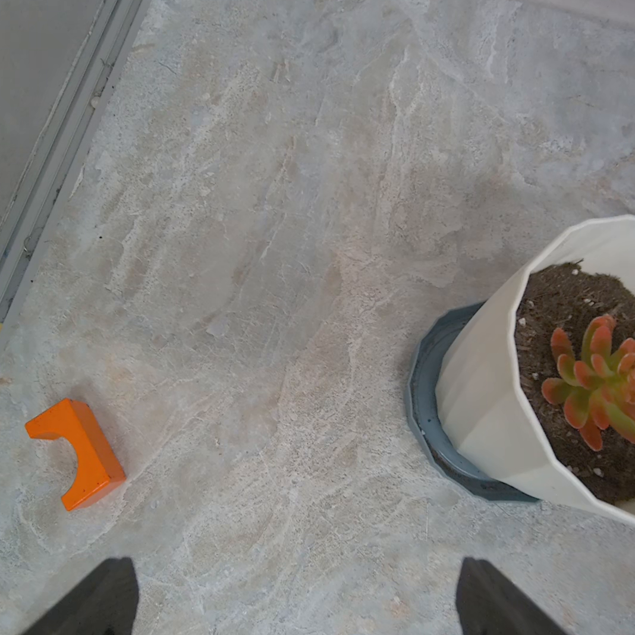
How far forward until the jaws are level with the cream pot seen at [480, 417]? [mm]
110 millimeters

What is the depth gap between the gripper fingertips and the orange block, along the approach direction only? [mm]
132 millimeters

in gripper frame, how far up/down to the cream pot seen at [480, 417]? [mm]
down 38 millimeters

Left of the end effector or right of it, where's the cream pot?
right

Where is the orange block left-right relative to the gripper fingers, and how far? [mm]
left 139 millimeters

